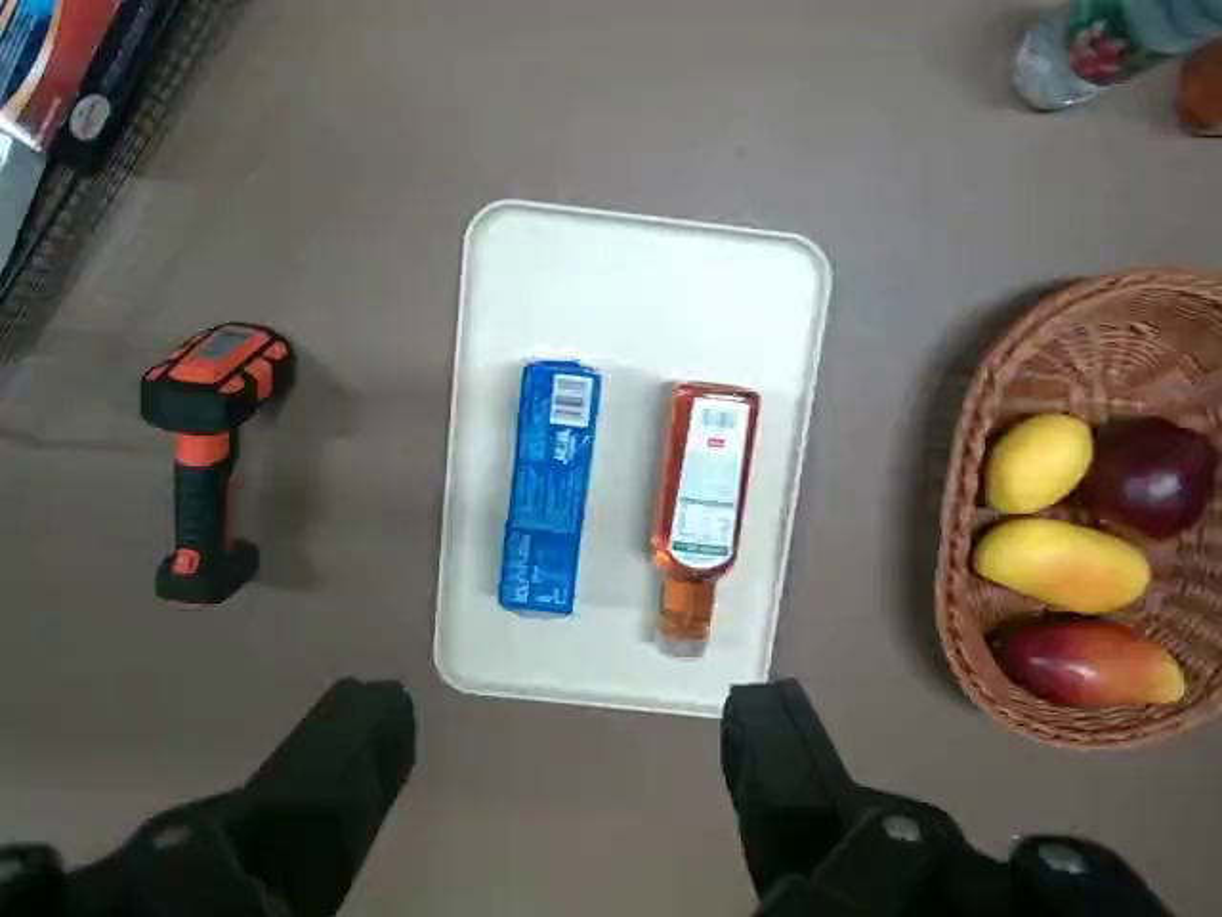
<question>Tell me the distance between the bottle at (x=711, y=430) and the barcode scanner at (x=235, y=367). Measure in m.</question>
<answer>They're about 0.321 metres apart.</answer>
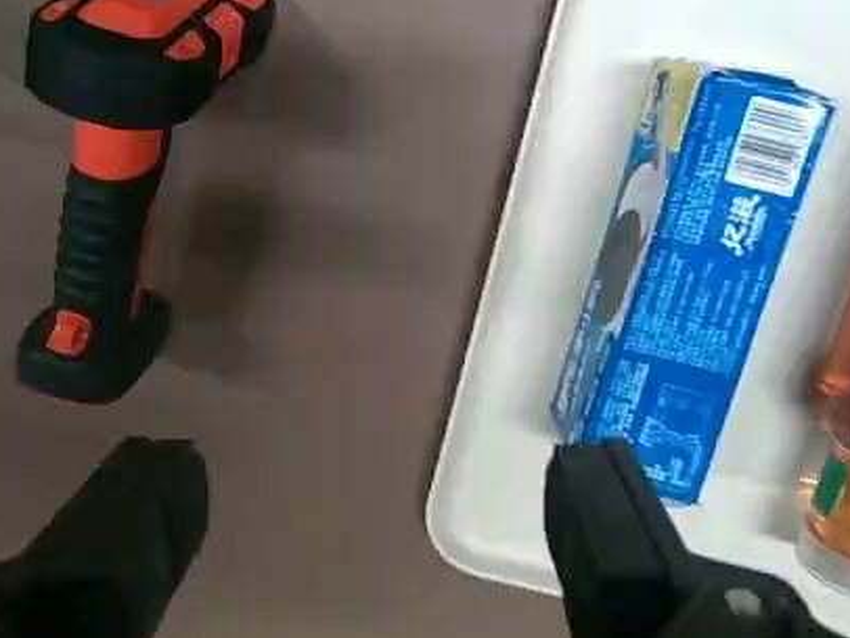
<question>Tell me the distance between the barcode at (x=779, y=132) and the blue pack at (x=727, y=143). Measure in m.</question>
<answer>They're about 0.019 metres apart.</answer>
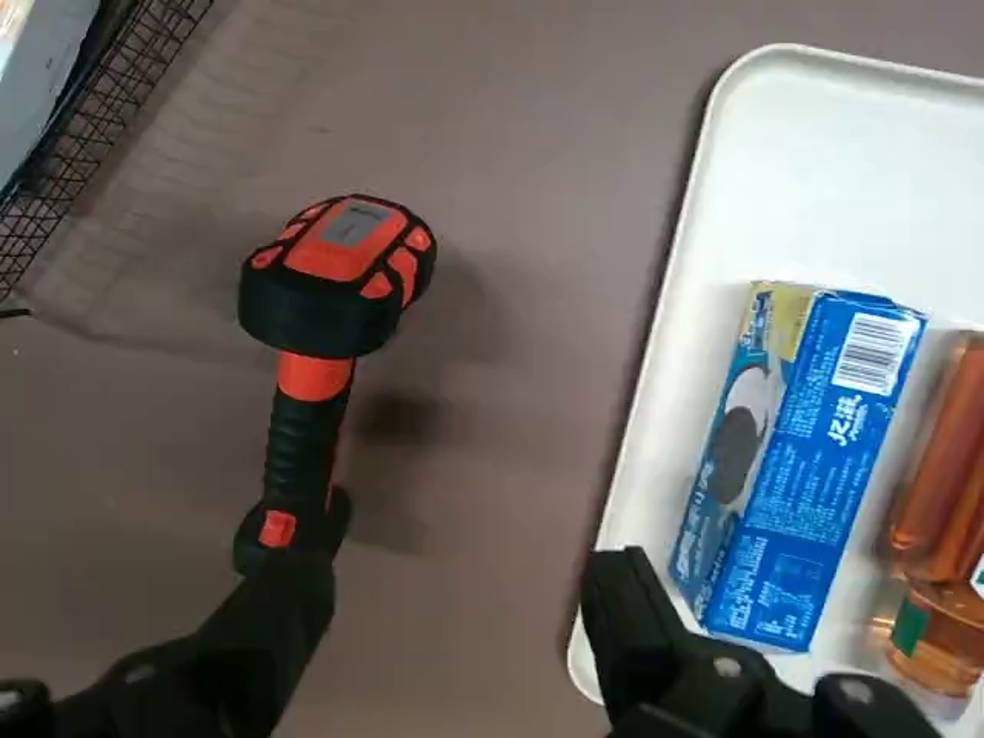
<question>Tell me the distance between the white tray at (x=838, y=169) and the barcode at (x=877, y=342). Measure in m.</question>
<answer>They're about 0.097 metres apart.</answer>
